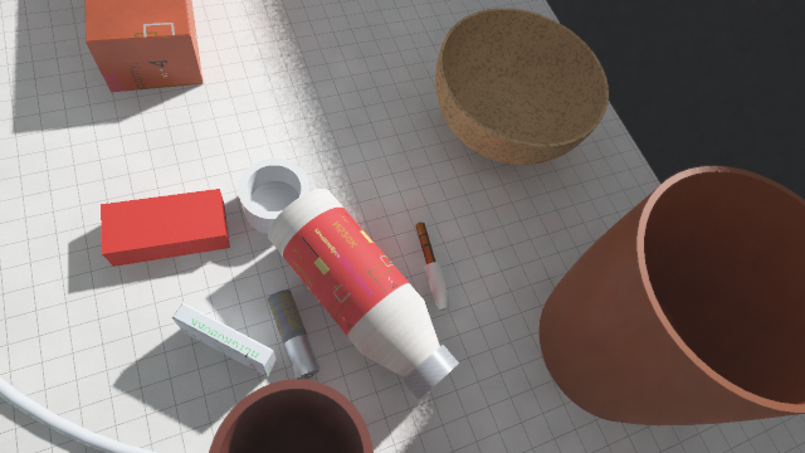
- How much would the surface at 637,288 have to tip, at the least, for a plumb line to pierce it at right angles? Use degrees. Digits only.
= 90
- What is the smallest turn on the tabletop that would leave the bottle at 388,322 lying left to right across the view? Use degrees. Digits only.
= 49
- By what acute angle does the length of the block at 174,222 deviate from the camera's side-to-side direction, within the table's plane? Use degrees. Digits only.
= 14
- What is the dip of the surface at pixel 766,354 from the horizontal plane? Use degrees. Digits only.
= 88
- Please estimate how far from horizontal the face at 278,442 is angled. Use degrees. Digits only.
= 0
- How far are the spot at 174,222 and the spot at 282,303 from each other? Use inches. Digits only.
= 3.1
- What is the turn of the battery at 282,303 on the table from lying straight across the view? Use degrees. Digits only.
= 66
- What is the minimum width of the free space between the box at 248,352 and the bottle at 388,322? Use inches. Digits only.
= 1.4
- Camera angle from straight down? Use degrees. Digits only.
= 27
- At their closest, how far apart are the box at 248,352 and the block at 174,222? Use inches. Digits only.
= 1.6
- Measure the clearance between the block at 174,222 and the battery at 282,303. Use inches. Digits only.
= 1.7
